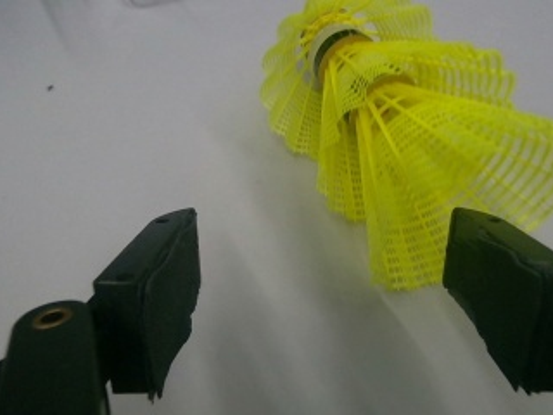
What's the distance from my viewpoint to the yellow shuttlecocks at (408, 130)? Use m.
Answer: Approximately 0.108 m.
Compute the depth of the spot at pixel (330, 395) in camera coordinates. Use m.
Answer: Estimated at 0.104 m.
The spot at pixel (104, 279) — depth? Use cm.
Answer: It's 6.5 cm away.
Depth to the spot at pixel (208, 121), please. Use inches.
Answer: Maybe 6.4 in.
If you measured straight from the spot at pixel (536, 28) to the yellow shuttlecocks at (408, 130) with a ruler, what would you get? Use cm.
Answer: roughly 18.3 cm
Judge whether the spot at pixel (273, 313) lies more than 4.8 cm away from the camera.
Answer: yes
